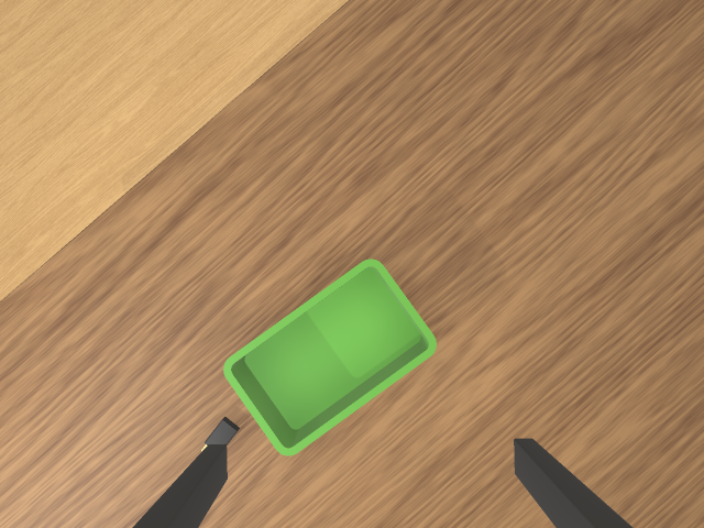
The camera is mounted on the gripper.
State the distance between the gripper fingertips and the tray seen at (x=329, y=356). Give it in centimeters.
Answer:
26.5 cm
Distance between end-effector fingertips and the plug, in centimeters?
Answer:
30.1 cm
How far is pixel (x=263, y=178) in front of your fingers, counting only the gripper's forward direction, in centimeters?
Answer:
27.1 cm
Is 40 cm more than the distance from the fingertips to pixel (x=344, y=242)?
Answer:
yes
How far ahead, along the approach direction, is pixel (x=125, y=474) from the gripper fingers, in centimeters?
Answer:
26.2 cm
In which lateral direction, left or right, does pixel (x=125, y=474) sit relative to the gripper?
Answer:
left
